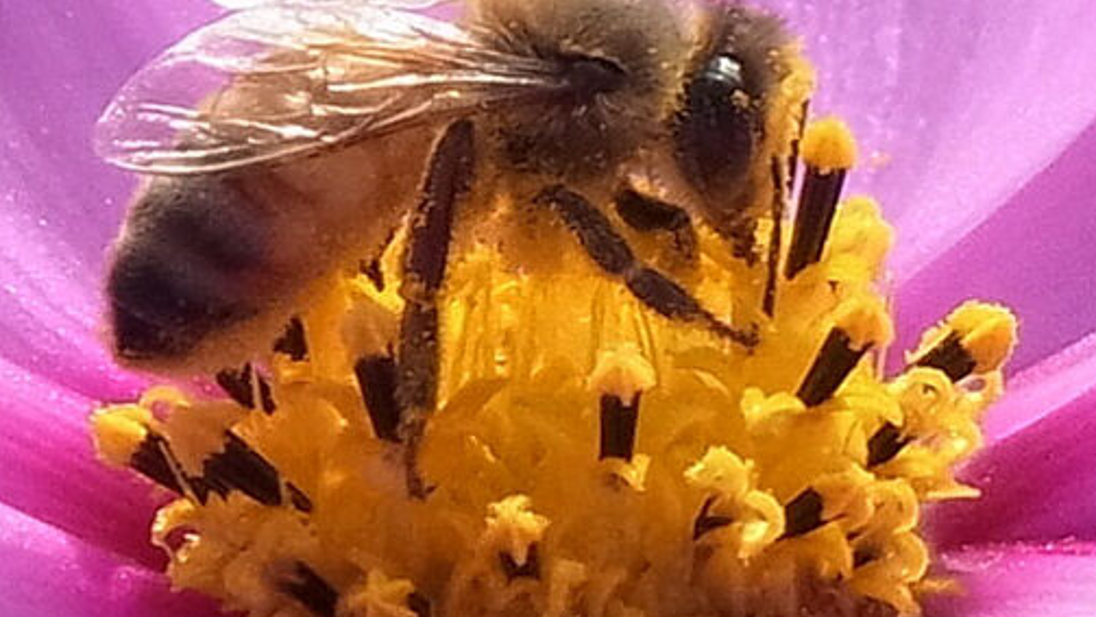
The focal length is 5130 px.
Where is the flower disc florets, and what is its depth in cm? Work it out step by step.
Pixel: (574, 476)
Edges: (164, 546), (999, 391)
Apparent size = √((999 − 164)² + (546 − 391)²) = 849 px
Actual size ≈ 1.4 cm
Distance = focal length × actual size ÷ apparent size = 5130 × 1.4 ÷ 849 = 8.5 cm
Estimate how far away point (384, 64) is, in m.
0.08
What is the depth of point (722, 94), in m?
0.09
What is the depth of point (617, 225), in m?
0.09
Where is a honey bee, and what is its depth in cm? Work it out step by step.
Pixel: (421, 129)
Edges: (103, 158), (802, 73)
Apparent size = √((802 − 103)² + (158 − 73)²) = 704 px
Actual size ≈ 1.1 cm
Distance = focal length × actual size ÷ apparent size = 5130 × 1.1 ÷ 704 = 8.0 cm
